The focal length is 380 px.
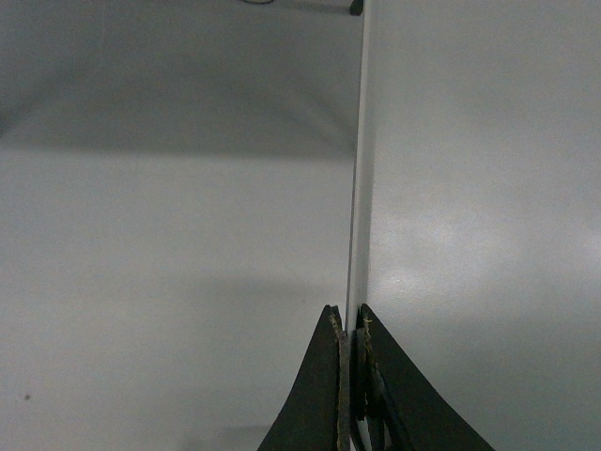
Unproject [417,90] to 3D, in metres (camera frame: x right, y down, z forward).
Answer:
(0.036, -0.048, 0.128)

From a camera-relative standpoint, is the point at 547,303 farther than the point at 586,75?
No

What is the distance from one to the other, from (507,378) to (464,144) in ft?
0.233

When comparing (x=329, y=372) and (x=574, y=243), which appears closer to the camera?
(x=329, y=372)

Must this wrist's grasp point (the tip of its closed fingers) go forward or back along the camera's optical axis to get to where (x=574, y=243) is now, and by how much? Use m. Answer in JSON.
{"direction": "forward", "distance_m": 0.029}

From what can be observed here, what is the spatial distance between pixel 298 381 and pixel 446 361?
0.167 feet

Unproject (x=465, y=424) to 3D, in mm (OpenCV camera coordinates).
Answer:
(26, 32, 64)

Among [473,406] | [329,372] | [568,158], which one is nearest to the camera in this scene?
[329,372]

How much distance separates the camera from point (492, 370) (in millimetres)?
109

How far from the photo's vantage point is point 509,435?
114 mm

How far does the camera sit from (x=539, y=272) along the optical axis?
11.8 centimetres

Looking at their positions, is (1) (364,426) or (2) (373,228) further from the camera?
(2) (373,228)

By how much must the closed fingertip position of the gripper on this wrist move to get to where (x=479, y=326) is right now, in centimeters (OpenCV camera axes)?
(4.0, 0.4, 0.8)

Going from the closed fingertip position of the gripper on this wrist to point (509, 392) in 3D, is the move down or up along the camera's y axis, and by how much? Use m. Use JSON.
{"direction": "down", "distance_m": 0.024}

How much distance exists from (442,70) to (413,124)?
22mm

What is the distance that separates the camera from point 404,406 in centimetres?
6.7

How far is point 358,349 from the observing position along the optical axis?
89 mm

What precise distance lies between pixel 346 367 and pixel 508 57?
0.125m

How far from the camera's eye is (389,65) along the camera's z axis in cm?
14.3

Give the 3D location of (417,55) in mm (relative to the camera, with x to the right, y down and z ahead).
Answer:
(38, -63, 134)

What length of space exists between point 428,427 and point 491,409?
62mm

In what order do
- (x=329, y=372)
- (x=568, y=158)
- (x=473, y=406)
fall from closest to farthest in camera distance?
(x=329, y=372)
(x=473, y=406)
(x=568, y=158)

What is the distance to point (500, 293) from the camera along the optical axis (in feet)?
0.369

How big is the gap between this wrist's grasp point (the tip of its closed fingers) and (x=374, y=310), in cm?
1.1

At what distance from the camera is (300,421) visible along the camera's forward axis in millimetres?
64

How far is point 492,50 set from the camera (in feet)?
0.443

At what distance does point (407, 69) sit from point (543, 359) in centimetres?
10.4
